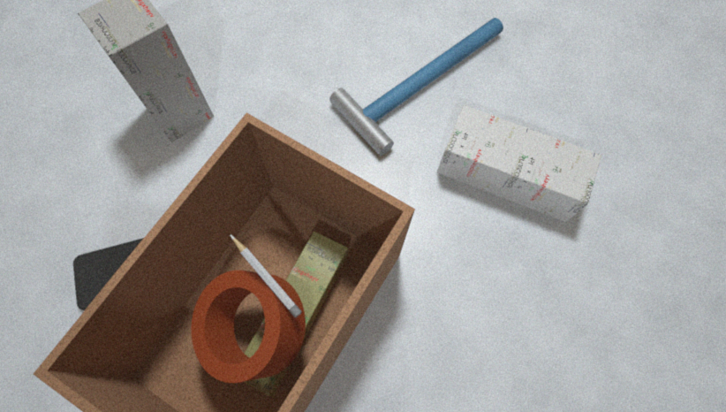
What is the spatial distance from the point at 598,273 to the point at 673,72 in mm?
350

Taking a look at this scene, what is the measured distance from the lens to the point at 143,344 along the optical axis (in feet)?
1.811

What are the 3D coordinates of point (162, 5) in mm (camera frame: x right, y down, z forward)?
(-314, -313, 767)

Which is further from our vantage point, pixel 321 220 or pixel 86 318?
pixel 321 220

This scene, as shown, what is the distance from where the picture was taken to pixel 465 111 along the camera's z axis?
2.063ft

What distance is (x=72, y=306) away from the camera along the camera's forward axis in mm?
599

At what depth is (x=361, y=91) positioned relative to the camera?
716 mm

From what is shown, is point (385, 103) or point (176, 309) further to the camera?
point (385, 103)

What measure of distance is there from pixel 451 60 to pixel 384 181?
8.22 inches

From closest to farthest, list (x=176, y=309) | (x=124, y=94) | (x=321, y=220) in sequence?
(x=176, y=309) → (x=321, y=220) → (x=124, y=94)

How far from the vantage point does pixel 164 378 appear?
568 millimetres

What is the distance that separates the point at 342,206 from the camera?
0.562 metres

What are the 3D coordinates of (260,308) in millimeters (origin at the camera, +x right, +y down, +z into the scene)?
(-125, 125, 599)

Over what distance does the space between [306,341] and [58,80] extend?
52.6 cm

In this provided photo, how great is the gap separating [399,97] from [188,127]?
0.296 meters

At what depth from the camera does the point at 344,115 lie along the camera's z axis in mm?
685

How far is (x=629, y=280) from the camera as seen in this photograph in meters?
0.622
